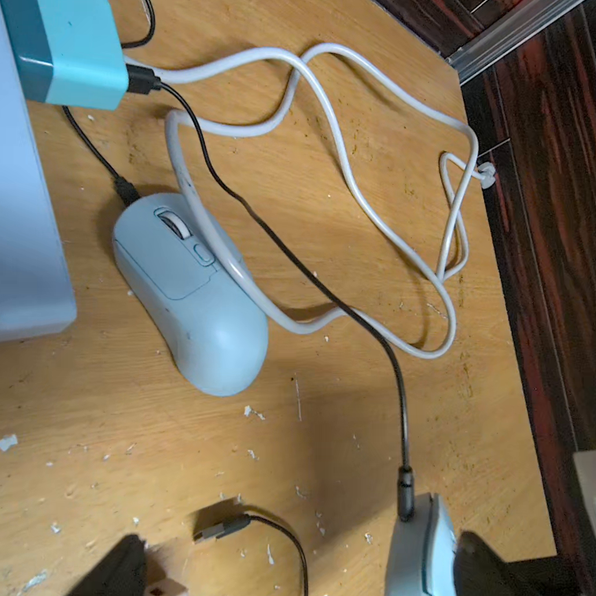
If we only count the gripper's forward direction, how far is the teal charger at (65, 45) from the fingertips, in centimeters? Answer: approximately 14.3cm
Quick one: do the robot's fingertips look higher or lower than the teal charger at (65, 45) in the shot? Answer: lower
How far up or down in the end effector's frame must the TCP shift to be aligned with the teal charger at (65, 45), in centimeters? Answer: up: 11.5cm
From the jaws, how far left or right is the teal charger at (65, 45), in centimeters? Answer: left: 9.9cm
